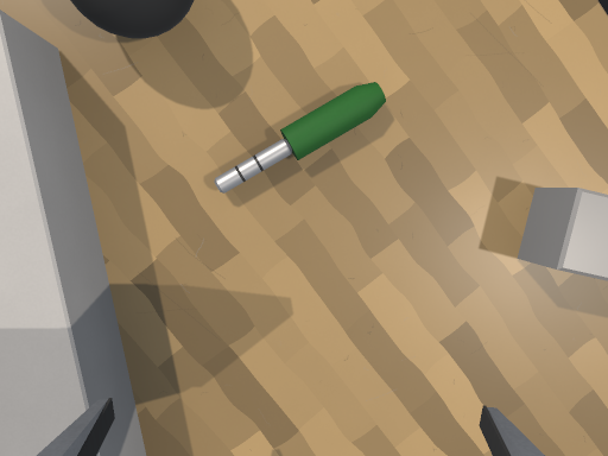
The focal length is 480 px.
The lateral shift required before the jaws line up with the cube @ (568, 232) is 9 cm to the right.
Measured in the wrist cam image, the plug's vertical distance from the end effector's aim line is 5 cm up.
Relative to the end effector, the spot at (375, 42) falls on the right.
The side-to-side move that centers the gripper on the spot at (106, 367) is 7 cm to the left.
The straight-line distance between the gripper tips and the spot at (251, 398) is 8 cm.
The cube @ (568, 232) appears at a camera distance of 16 cm.
To be level with the plug, the gripper must still advance 8 cm.
